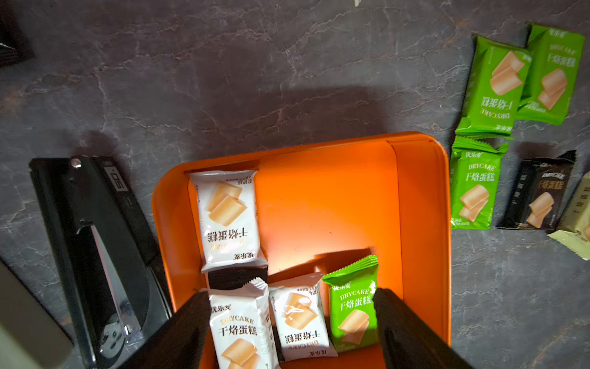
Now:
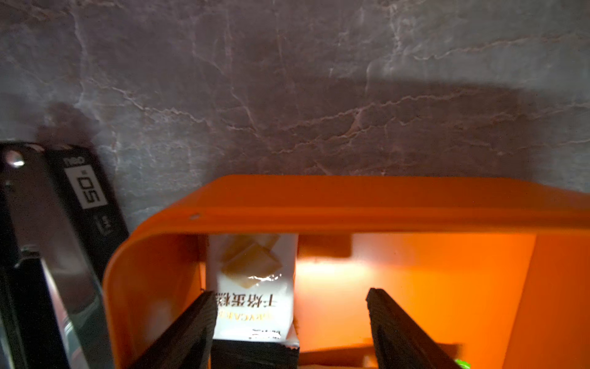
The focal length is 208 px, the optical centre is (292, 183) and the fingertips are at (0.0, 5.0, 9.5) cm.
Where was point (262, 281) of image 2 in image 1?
[236, 220]
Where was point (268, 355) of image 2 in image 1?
[247, 272]
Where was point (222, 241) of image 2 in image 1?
[207, 197]
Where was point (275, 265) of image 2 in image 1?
[242, 207]
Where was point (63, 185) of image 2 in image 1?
[104, 176]
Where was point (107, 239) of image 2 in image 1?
[132, 211]
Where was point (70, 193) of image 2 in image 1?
[109, 181]
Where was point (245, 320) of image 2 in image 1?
[229, 248]
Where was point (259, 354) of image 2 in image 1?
[241, 272]
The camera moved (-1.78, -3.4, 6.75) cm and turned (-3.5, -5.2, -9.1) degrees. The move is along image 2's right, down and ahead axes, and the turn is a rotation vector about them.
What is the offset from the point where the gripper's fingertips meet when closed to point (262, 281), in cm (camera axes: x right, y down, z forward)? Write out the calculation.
In image 1: (236, 220)
Lens distortion: small
Corrected for the turn = (236, 220) rotated by (3.5, 5.2, 9.1) degrees = (252, 199)
Parallax in y = 199 - 281 = -82 px
Pixels from centre = 199 - 183 = 16 px
Depth = (focal length * move down - pixels from centre * move ahead) / parallax = (208 * (-3.4) - 16 * 6.75) / (-82) = (-707.2 - 108) / (-82) = -815.2 / (-82) = 9.9 cm
Right of the camera ~ -1.4 cm
Down from the camera ~ 4.4 cm
From the fingertips = (right, down, depth) - fingertips = (-1.4, 4.4, 9.9) - (0.0, 5.0, 9.5) = (-1.4, -0.6, 0.4) cm
Between the fingers? maybe
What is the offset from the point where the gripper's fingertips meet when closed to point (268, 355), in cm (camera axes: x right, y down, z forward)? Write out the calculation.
In image 1: (247, 272)
Lens distortion: small
Corrected for the turn = (247, 272) rotated by (3.5, 5.2, 9.1) degrees = (255, 250)
Parallax in y = 250 - 355 = -105 px
Pixels from centre = 250 - 183 = 67 px
Depth = (focal length * move down - pixels from centre * move ahead) / parallax = (208 * (-3.4) - 67 * 6.75) / (-105) = (-707.2 - 452.25) / (-105) = -1159.45 / (-105) = 11.0 cm
Right of the camera ~ -1.3 cm
Down from the camera ~ 8.5 cm
From the fingertips = (right, down, depth) - fingertips = (-1.3, 8.5, 11.0) - (0.0, 5.0, 9.5) = (-1.3, 3.5, 1.5) cm
Between the fingers? no
